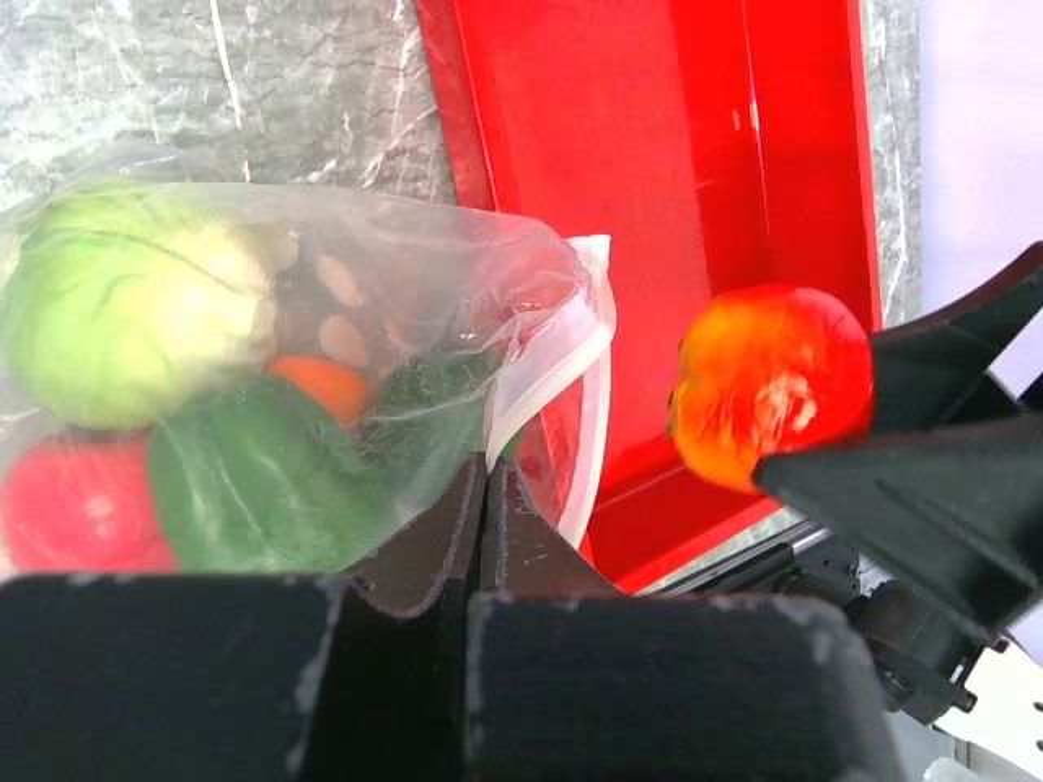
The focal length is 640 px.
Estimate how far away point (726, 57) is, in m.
0.450
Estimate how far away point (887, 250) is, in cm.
58.1
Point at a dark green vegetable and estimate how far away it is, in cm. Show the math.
Location: (263, 484)
Opposite edges: (163, 529), (355, 447)
Apparent size = √((355 − 163)² + (529 − 447)²) = 209 px
Physical size ≈ 8.8 cm
Distance from the camera = focal length × physical size ÷ apparent size = 640 × 8.8 ÷ 209 = 26.9 cm
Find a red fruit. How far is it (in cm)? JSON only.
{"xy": [77, 512], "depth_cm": 26.7}
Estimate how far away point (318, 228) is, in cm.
33.2
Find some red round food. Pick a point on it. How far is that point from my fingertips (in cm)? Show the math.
Where the fingertips would meet: pixel (493, 471), depth ≈ 14.9 cm
Red round food: pixel (776, 359), depth ≈ 19.9 cm
Ahead = object depth − fingertip depth = 19.9 − 14.9 = 5.0 cm
Right of the fingertips ≈ 8.6 cm
Down from the fingertips ≈ -2.9 cm
Total distance = √(ahead² + right² + down²) = √(5.0² + 8.6² + (-2.9)²) = 10.4 cm
